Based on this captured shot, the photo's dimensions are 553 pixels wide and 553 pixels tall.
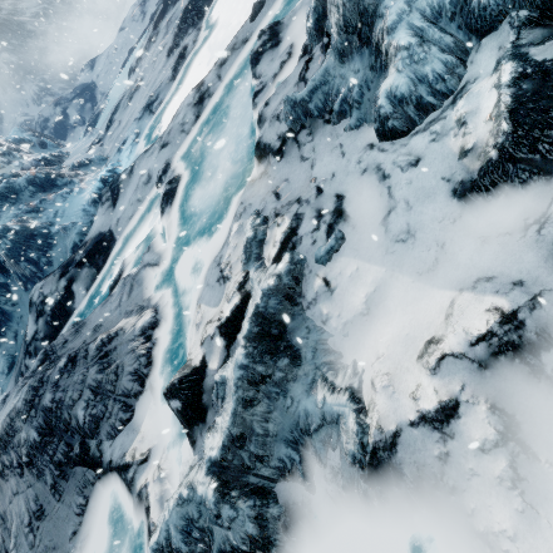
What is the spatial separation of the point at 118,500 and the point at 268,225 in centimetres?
536

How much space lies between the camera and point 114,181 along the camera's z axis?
54.7ft

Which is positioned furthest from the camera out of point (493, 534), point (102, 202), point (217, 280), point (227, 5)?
point (227, 5)

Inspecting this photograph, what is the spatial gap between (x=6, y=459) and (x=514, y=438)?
10.0 metres

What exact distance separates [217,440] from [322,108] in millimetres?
5010

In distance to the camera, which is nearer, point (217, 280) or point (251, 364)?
point (251, 364)

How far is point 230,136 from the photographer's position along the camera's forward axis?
36.2 feet

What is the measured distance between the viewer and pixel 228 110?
11745mm

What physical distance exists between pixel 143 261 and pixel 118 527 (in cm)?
604

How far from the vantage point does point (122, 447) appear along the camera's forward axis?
24.6ft

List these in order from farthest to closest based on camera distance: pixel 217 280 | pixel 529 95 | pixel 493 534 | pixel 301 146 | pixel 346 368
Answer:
pixel 217 280 > pixel 301 146 > pixel 346 368 > pixel 529 95 > pixel 493 534

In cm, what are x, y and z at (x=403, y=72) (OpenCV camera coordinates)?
(158, -254, 466)

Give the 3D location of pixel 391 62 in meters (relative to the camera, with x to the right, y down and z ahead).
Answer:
(1.49, -2.77, 4.85)

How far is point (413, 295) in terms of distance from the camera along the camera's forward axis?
3982 millimetres

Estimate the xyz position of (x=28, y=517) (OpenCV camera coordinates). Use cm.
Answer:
(-467, 453, 852)

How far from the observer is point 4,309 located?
2011 cm

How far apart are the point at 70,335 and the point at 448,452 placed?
1077 centimetres

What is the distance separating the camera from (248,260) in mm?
6208

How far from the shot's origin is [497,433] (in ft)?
9.62

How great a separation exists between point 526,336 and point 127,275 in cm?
1059

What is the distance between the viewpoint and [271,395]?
185 inches

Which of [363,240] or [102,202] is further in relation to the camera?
[102,202]

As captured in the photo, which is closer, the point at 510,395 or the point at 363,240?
the point at 510,395
